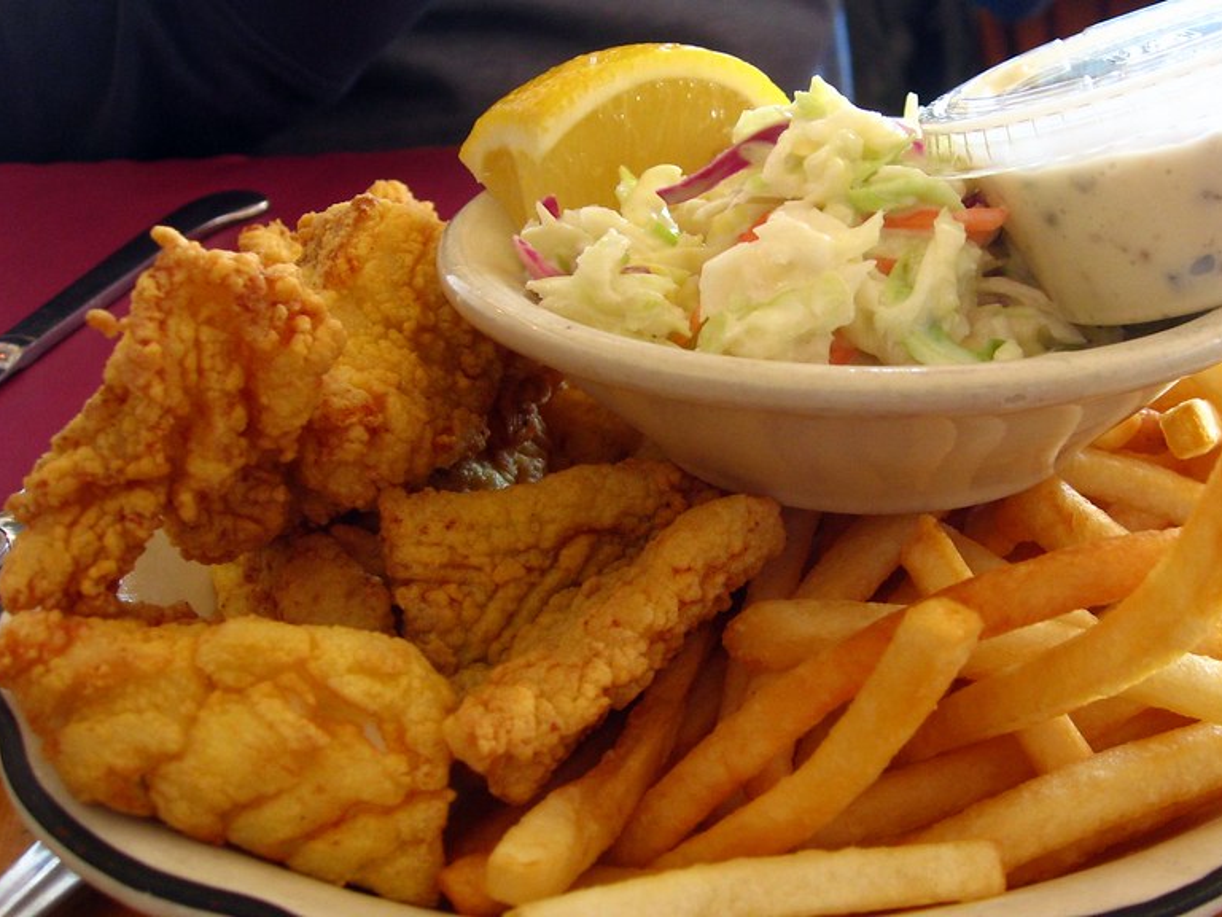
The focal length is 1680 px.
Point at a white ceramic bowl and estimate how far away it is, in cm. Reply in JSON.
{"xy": [842, 403], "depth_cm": 23.1}
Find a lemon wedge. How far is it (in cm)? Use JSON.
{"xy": [610, 123], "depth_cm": 30.7}
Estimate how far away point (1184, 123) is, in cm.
24.5
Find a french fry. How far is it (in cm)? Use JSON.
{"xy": [1210, 529], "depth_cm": 20.2}
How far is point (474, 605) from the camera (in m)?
0.254
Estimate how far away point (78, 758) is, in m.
0.223
